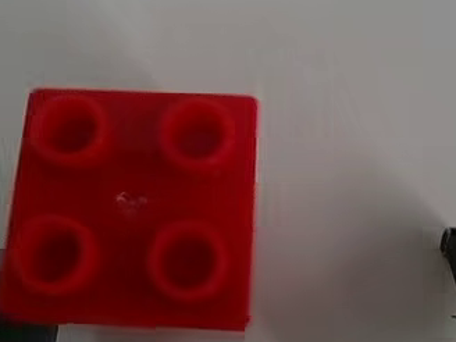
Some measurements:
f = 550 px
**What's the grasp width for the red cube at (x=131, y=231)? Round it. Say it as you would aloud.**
three centimetres

